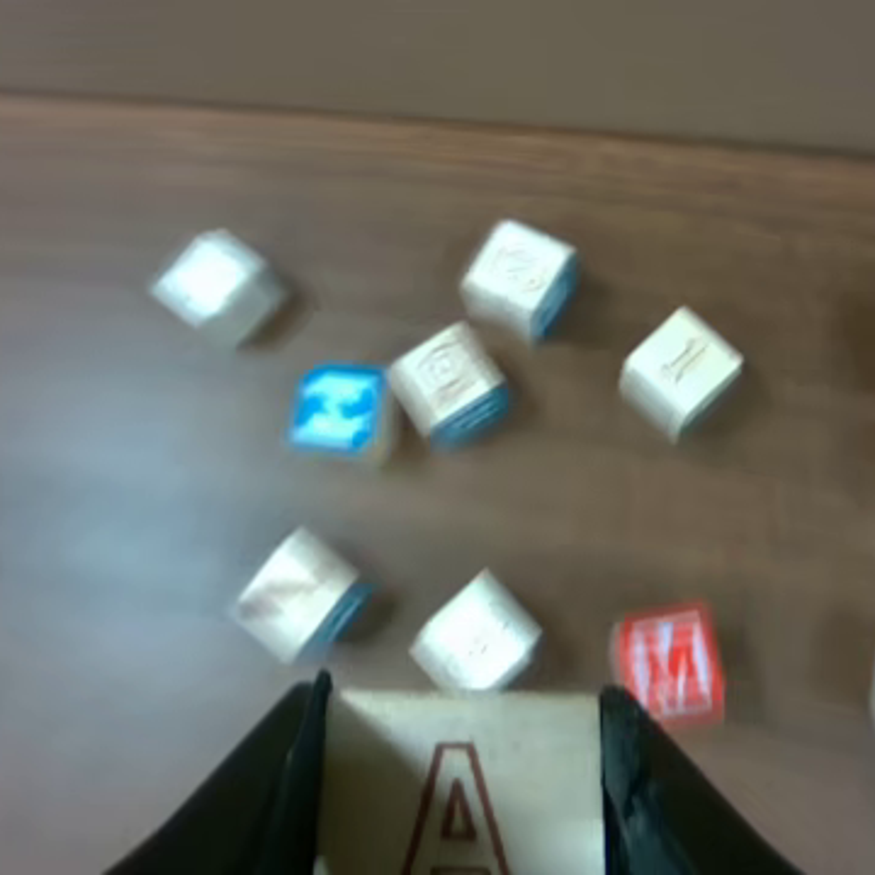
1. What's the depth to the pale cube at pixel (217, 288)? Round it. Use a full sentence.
In camera coordinates, the pale cube at pixel (217, 288) has a depth of 32cm.
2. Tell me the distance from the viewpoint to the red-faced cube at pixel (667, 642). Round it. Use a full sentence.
The distance from the camera to the red-faced cube at pixel (667, 642) is 26cm.
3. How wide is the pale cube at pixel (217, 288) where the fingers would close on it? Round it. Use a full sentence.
From the image, the width of the pale cube at pixel (217, 288) is estimated at 4cm.
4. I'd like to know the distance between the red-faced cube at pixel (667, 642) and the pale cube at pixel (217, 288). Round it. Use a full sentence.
The direct distance between the red-faced cube at pixel (667, 642) and the pale cube at pixel (217, 288) works out to 22cm.
